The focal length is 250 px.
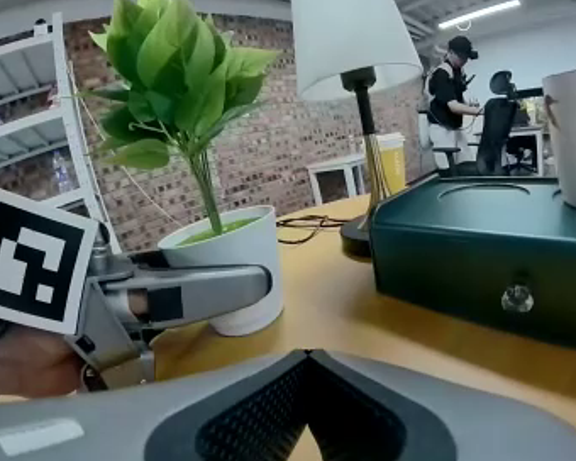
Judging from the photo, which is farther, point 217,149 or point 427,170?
point 427,170

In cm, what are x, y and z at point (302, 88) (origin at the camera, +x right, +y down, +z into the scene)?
(1.5, -16.5, 28.0)

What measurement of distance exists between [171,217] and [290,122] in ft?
4.895

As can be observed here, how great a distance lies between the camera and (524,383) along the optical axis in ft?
0.314

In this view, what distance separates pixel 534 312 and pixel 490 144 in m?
2.007

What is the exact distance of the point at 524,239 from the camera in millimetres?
114

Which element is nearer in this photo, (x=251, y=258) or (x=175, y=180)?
(x=251, y=258)

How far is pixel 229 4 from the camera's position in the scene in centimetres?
200.0

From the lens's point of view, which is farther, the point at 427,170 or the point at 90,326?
the point at 427,170

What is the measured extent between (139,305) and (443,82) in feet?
8.539

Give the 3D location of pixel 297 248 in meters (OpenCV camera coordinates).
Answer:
(0.014, 0.028, 0.411)

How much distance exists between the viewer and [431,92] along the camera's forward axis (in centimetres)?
199.6

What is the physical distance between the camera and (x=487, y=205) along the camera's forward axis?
17.0 centimetres

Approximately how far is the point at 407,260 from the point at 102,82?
2337 millimetres

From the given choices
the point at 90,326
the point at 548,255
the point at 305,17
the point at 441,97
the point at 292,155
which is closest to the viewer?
the point at 548,255

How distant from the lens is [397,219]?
0.633ft

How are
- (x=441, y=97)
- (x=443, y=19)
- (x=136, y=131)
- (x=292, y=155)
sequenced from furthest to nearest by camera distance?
(x=443, y=19), (x=292, y=155), (x=441, y=97), (x=136, y=131)

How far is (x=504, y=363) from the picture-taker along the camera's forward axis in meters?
0.114

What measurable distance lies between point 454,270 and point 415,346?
0.059 meters

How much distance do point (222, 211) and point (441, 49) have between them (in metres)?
4.653

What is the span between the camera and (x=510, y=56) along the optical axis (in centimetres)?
292.7

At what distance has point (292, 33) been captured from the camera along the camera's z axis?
2449 mm

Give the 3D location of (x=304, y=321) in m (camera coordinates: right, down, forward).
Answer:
(0.014, 0.081, 0.223)
